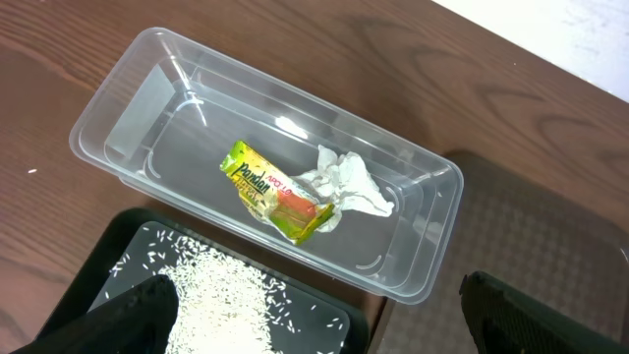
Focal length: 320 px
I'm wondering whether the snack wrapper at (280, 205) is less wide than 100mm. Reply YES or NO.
YES
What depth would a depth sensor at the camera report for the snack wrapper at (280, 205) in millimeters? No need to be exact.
336mm
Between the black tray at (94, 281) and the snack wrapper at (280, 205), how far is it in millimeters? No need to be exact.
196mm
